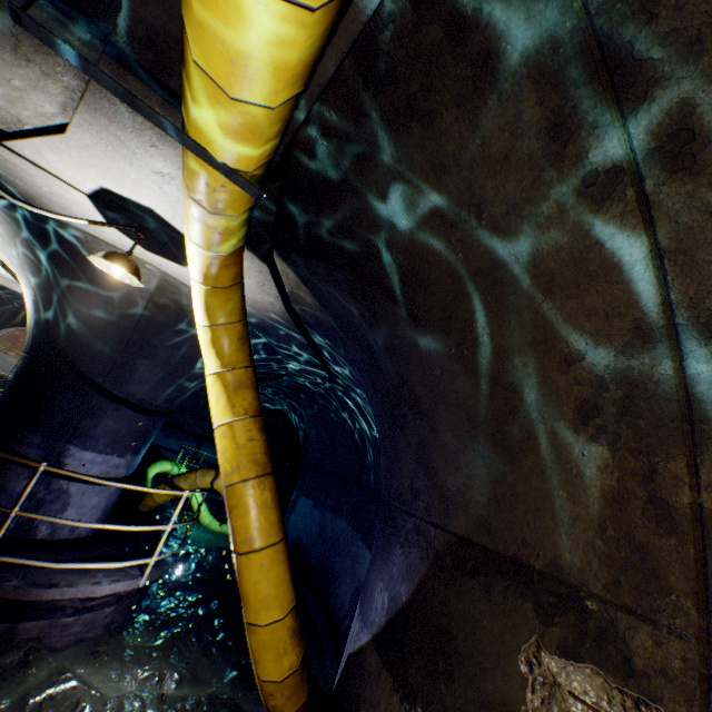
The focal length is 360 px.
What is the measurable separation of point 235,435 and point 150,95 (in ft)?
7.46

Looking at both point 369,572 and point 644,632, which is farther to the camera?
point 369,572

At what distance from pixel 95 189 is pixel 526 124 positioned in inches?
136

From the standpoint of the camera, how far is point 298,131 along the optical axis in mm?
1901

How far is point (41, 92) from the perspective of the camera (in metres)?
2.30

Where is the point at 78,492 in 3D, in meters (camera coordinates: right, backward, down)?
(-4.15, -5.32, 2.04)

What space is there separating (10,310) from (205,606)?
15.6 metres

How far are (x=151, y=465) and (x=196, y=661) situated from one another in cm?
665

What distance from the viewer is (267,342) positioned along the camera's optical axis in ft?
19.5

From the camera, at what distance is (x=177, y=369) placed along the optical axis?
5949mm

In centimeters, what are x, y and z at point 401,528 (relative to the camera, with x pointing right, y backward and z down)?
(33, -264, 128)

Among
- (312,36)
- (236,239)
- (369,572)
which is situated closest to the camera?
(312,36)

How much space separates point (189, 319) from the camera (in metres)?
5.28

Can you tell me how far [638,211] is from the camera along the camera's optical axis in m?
1.18

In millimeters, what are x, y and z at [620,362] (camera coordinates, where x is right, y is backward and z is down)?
(1010, -1361, 23)

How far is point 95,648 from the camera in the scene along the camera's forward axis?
449 centimetres

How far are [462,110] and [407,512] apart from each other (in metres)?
2.41

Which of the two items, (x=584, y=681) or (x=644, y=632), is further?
(x=584, y=681)

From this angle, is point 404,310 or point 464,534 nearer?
point 464,534

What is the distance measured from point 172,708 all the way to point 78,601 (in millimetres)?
1667

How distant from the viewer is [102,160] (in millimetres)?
2629

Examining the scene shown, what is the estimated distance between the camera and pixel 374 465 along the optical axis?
23.4ft

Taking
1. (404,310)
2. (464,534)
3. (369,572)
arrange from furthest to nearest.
1. (369,572)
2. (404,310)
3. (464,534)
